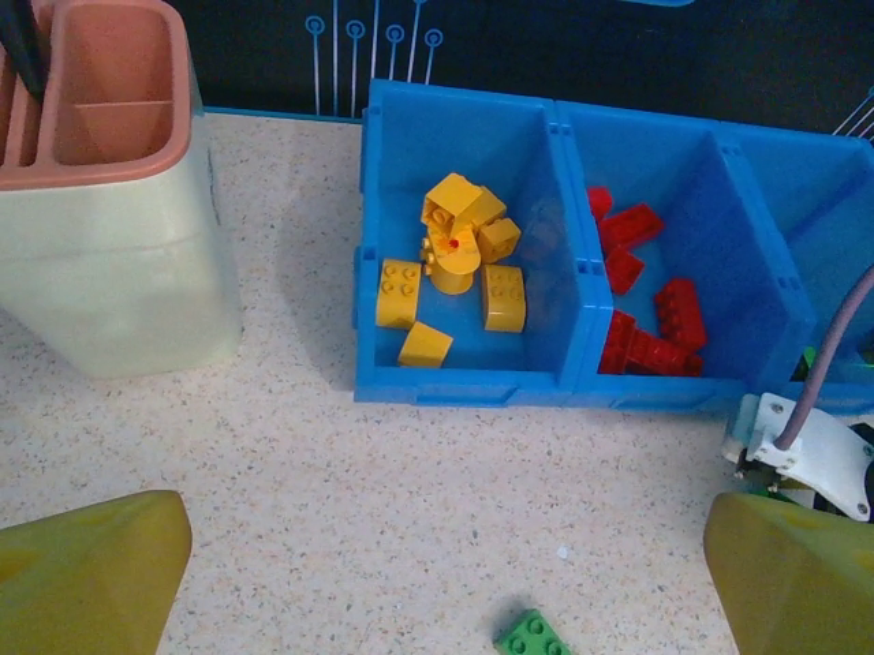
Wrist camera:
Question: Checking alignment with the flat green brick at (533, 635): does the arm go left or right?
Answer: Right!

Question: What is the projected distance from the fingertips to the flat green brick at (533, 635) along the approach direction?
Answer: About 13.6 centimetres, forward only.

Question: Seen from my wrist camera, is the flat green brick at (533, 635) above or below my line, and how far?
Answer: The flat green brick at (533, 635) is 24.4 centimetres down.

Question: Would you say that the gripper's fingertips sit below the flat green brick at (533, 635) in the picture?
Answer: No.

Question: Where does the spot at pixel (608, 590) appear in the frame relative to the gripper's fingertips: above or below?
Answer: In the frame, the spot at pixel (608, 590) is below the gripper's fingertips.

